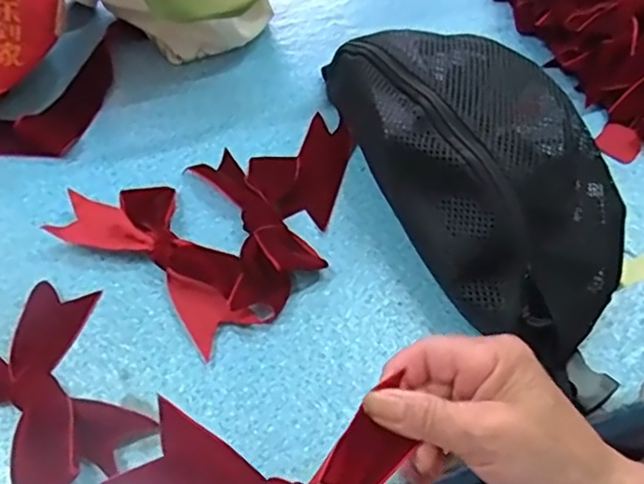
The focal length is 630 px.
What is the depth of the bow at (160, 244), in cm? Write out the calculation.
Edge pixels: (70, 190), (237, 324)
Actual size ≈ 14.6 cm
Size in pixels = √((237 - 70)² + (324 - 190)²) = 214 px
Depth = focal length × actual size / size in pixels = 630 × 14.6 / 214 = 43.0 cm
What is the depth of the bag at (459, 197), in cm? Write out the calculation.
Edge pixels: (378, 32), (598, 408)
Actual size ≈ 30.3 cm
Size in pixels = √((598 - 378)² + (408 - 32)²) = 436 px
Depth = focal length × actual size / size in pixels = 630 × 30.3 / 436 = 43.8 cm
